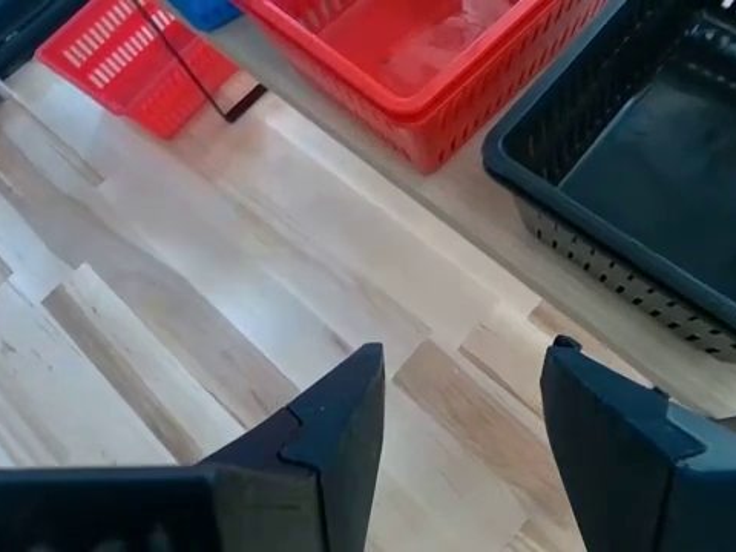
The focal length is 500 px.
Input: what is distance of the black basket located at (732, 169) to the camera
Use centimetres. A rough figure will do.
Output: 18
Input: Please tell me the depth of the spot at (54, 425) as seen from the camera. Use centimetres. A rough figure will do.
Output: 37
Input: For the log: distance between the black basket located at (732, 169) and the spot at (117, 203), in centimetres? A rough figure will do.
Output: 43
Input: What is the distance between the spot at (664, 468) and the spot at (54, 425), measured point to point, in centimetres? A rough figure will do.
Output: 41
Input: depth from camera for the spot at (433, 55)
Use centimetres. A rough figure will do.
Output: 23
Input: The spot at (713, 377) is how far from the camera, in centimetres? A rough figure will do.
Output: 16
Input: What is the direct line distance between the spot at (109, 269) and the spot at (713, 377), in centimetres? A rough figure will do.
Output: 41
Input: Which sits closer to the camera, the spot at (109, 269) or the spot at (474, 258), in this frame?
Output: spot at (474, 258)
